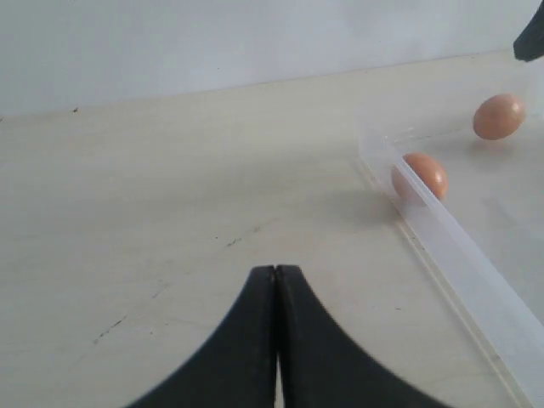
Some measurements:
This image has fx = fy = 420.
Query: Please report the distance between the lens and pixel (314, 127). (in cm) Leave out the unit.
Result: 53.5
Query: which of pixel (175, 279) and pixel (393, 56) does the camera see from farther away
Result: pixel (393, 56)
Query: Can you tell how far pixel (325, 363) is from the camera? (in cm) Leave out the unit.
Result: 7.1
